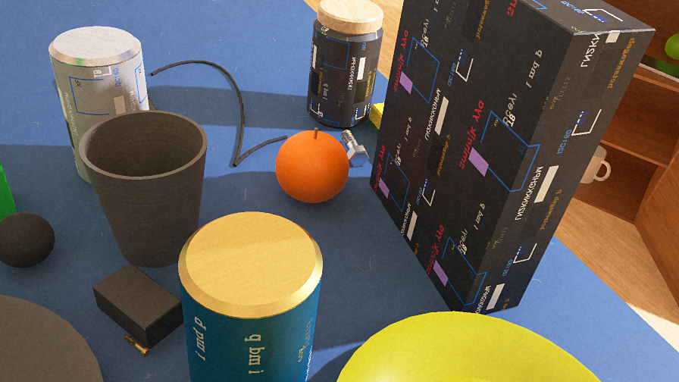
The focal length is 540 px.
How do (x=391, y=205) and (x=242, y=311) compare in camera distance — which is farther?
(x=391, y=205)

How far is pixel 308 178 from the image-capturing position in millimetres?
445

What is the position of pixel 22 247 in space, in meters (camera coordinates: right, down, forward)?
(-0.217, 0.039, 0.369)

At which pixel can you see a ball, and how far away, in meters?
[25,239], 0.369 meters

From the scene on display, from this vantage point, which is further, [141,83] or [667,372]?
[141,83]

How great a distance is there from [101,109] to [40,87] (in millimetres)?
221

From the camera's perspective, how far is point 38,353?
0.326m

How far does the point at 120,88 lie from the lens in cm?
41.3

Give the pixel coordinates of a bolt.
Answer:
[138, 346]

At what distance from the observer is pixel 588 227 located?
1.460m

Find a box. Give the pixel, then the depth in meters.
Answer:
[495, 132], 0.323 meters

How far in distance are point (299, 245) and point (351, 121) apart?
30.8cm

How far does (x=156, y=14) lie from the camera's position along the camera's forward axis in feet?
2.496

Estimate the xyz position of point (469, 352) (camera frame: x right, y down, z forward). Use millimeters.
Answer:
(88, 110, 366)

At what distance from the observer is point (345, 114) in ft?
1.858

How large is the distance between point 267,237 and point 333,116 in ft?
0.983

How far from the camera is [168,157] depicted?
16.40 inches

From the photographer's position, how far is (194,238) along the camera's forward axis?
0.924 ft

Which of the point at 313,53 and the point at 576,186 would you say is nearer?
the point at 576,186

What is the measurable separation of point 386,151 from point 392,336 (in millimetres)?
170
